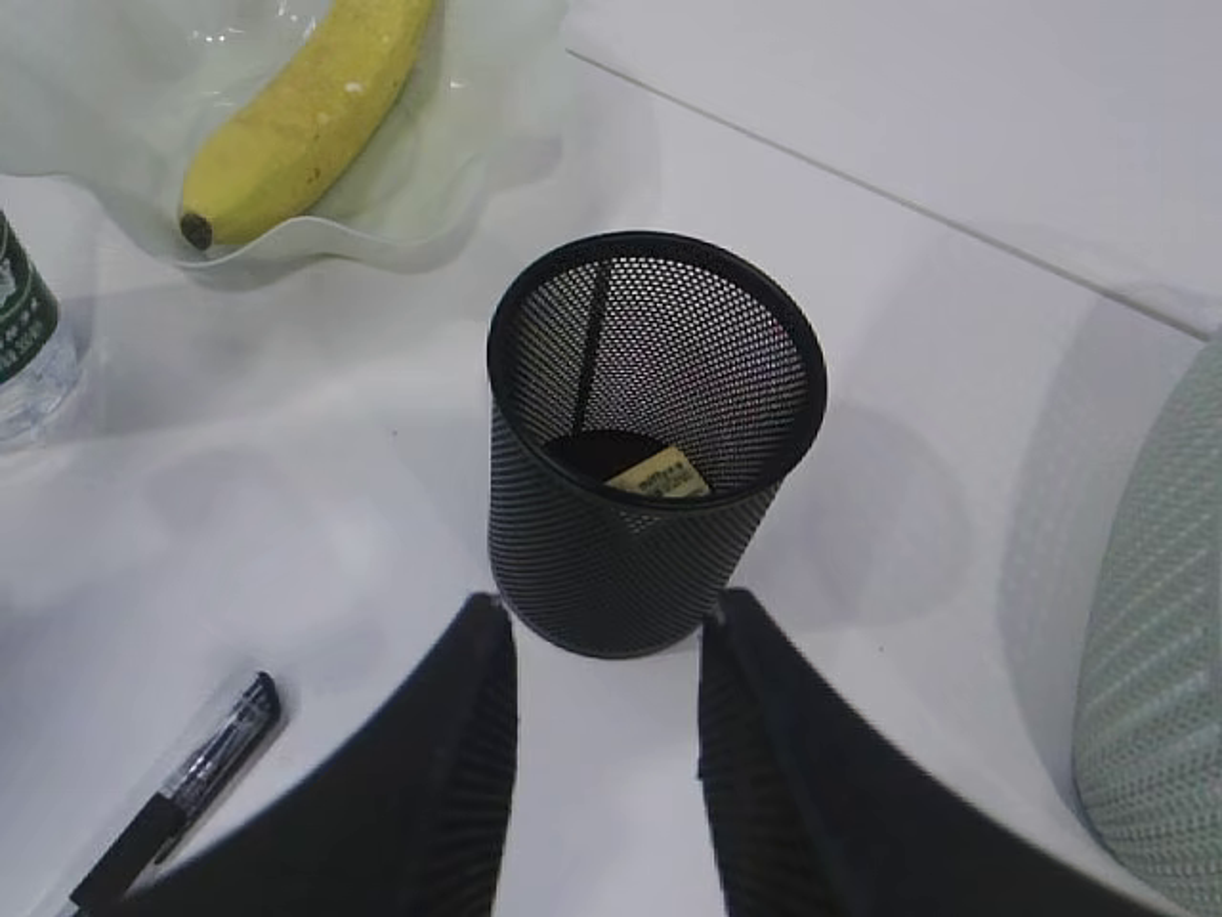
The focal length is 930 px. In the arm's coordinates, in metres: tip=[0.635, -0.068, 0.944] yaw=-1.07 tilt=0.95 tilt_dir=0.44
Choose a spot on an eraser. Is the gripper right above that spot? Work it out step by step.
Eraser: pixel (663, 480)
Going straight down, the gripper lands at: (547, 803)
Error right in the picture ≈ 0.036 m
Error up in the picture ≈ 0.097 m
Picture right, in the arm's axes = (cos(yaw), sin(yaw)) = (cos(-1.07), sin(-1.07)) = (0.480, -0.877)
Picture up, in the arm's axes = (-sin(yaw), cos(yaw)) = (0.877, 0.480)
Move = error right × picture right + error up × picture up = 0.036 × (0.480, -0.877) + 0.097 × (0.877, 0.480) = (0.102, 0.015) m
Target = tip + move = (0.635, -0.068) + (0.102, 0.015) = (0.737, -0.053) m
Length of the move = √(0.102² + 0.015²) = 0.103 m
Lined up (within 0.02 m)? 0.103 ≥ 0.02, so no
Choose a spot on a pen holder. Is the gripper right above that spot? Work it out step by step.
Pen holder: pixel (650, 440)
Going straight down, the gripper lands at: (547, 803)
Error right in the picture ≈ 0.034 m
Error up in the picture ≈ 0.116 m
Picture right, in the arm's axes = (cos(yaw), sin(yaw)) = (cos(-1.07), sin(-1.07)) = (0.480, -0.877)
Picture up, in the arm's axes = (-sin(yaw), cos(yaw)) = (0.877, 0.480)
Move = error right × picture right + error up × picture up = 0.034 × (0.480, -0.877) + 0.116 × (0.877, 0.480) = (0.118, 0.026) m
Target = tip + move = (0.635, -0.068) + (0.118, 0.026) = (0.753, -0.042) m
Length of the move = √(0.118² + 0.026²) = 0.121 m
Lined up (within 0.02 m)? 0.121 ≥ 0.02, so no
